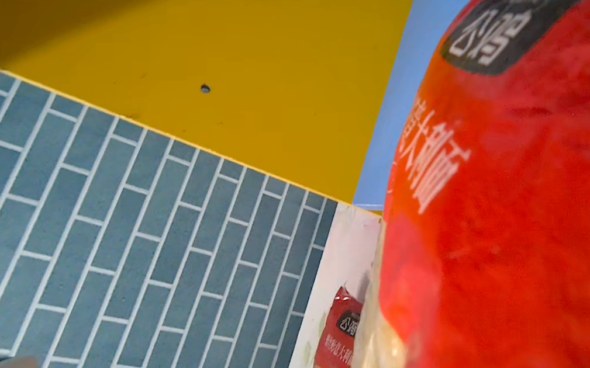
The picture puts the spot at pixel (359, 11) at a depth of 327 millimetres.
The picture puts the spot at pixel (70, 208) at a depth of 698 millimetres.
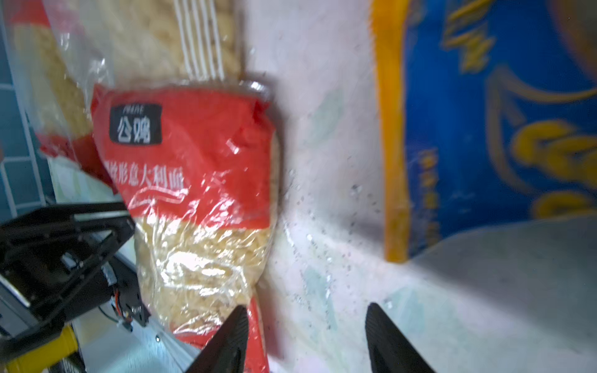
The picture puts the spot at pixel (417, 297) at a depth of 122 millimetres.
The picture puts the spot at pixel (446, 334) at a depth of 118 millimetres.
